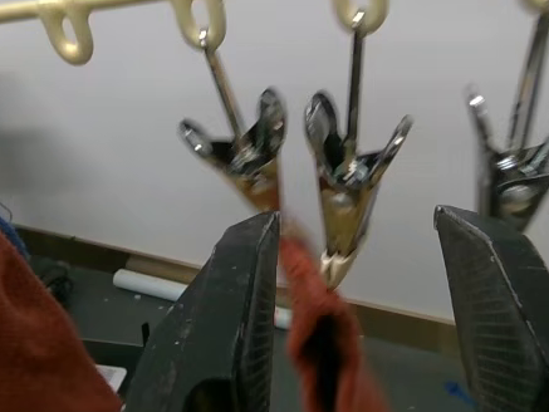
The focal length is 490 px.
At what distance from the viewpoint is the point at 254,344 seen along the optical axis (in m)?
0.072

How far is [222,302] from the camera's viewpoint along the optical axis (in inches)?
2.85

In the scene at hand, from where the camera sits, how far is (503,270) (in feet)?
0.236

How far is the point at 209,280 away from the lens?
0.077m

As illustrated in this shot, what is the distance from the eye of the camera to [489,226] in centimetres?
8.4

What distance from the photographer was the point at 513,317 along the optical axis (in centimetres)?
6.7

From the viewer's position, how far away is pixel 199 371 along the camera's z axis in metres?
0.064

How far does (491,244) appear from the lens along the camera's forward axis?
7.7 cm

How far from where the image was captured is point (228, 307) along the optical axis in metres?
0.071
